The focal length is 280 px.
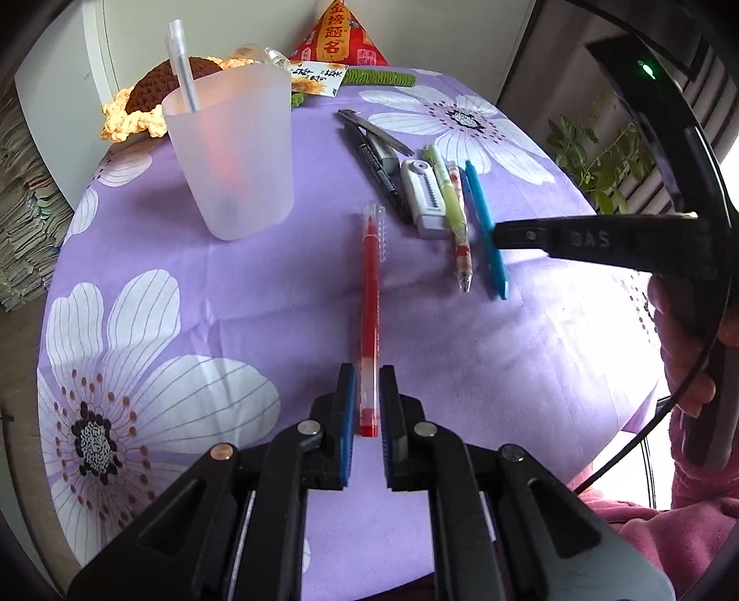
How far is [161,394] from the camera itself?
0.384 ft

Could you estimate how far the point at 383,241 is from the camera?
0.592 ft

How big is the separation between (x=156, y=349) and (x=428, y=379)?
0.155 metres

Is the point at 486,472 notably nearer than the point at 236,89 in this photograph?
Yes

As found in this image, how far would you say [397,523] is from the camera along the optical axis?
107mm

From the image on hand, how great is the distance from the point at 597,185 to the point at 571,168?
0.101m

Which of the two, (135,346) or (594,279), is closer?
(135,346)

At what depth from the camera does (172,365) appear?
0.125m

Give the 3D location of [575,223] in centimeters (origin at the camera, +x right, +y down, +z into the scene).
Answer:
(7.3, -2.8, 7.9)

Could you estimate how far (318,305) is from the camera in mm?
154

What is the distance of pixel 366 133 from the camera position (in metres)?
0.232

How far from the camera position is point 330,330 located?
14.9 cm

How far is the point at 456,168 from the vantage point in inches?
8.82

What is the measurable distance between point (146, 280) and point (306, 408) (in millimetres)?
136

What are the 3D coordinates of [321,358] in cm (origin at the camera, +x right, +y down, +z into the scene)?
(-2.5, 2.9, 14.1)

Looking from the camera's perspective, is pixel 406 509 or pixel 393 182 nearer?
pixel 406 509

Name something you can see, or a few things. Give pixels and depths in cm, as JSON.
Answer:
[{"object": "red pen", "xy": [369, 296], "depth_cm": 15.4}, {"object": "frosted plastic cup", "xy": [230, 153], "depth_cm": 11.1}]

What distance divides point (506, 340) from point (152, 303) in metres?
0.223
